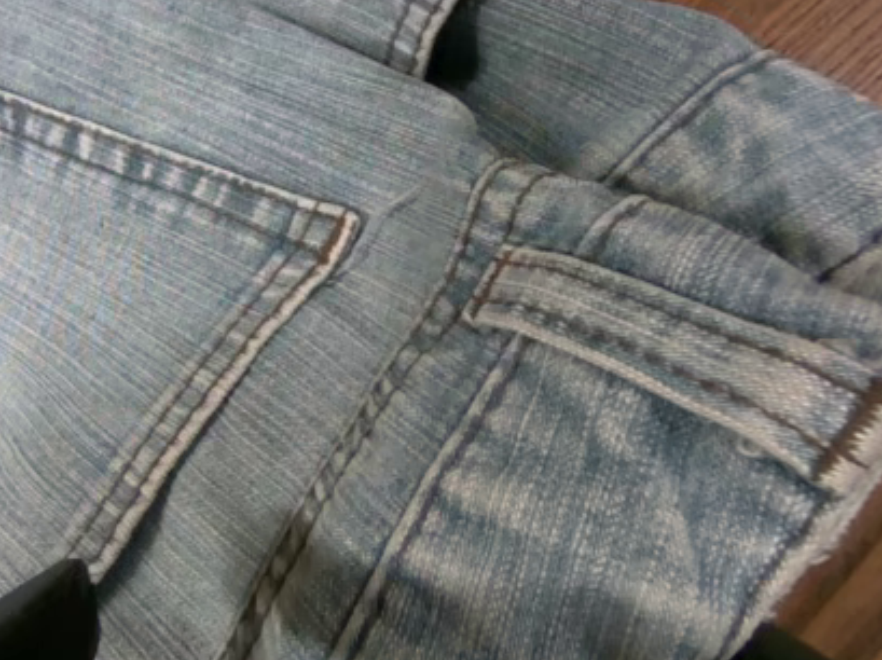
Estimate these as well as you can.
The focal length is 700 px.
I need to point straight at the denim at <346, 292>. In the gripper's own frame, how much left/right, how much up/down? You'd move 0.5 cm to the left and 2.3 cm up.
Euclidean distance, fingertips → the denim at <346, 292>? About 5.9 cm from the denim at <346, 292>.
